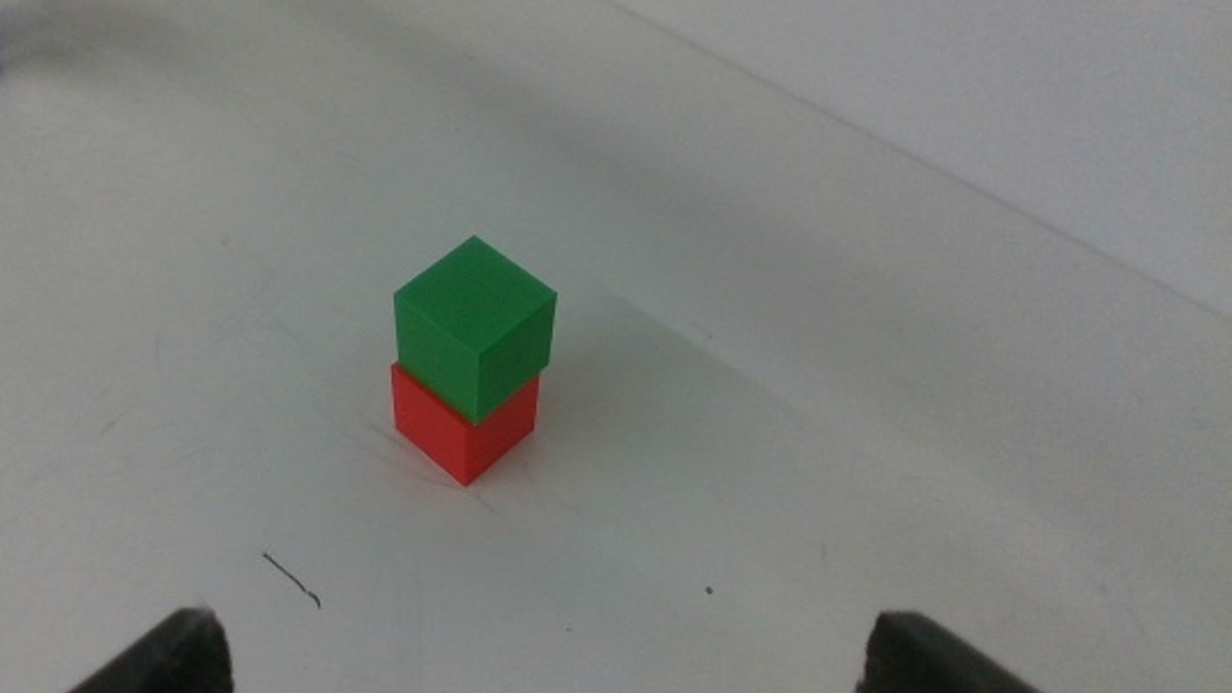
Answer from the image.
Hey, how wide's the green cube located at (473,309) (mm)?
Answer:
about 72mm
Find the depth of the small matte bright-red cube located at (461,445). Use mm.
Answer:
about 484mm
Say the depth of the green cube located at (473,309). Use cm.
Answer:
about 43.5cm
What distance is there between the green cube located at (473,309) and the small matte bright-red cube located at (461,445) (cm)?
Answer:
about 7.7cm
